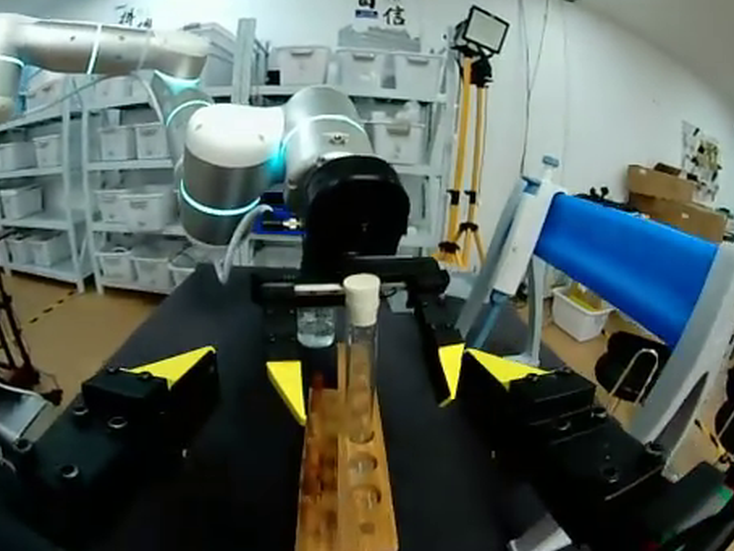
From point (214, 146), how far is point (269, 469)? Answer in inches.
Approximately 12.7 inches.
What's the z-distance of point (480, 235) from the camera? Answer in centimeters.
The depth is 255.6 centimeters.
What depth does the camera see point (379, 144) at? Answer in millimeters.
1724 millimeters or so.
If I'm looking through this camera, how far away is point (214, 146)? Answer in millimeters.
About 289 millimeters.
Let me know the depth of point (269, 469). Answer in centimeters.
Roughly 29.0 centimeters from the viewpoint.
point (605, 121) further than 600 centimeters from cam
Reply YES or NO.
NO
